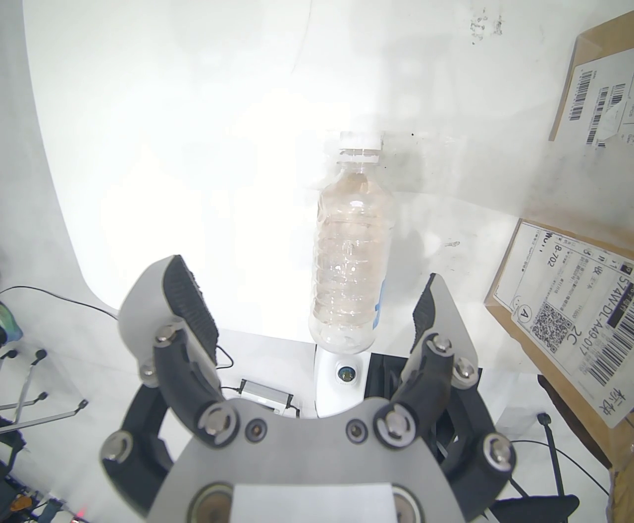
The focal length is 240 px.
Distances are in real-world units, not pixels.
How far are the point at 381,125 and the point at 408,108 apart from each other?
2.3cm

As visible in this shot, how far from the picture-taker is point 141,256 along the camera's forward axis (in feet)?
0.892

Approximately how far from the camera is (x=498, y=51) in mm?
155

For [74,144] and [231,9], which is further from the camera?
[74,144]

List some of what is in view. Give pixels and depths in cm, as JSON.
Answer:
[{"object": "bottle", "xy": [352, 257], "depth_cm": 17.9}]

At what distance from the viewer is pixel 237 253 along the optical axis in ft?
0.832

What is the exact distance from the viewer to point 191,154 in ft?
0.709

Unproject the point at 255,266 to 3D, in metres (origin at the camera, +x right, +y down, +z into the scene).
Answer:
(-0.056, 0.003, 0.257)

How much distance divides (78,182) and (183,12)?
0.664 feet

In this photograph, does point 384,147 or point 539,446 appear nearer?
point 384,147

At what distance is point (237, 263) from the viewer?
259mm

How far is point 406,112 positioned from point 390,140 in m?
0.023

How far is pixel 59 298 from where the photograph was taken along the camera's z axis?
1.201 metres

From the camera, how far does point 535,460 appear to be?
4.055 ft

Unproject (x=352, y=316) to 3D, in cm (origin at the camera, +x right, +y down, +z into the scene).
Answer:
(3.7, 4.3, 19.6)

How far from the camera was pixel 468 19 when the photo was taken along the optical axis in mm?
149

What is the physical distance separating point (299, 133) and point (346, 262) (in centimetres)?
11.6

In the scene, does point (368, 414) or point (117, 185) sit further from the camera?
point (117, 185)
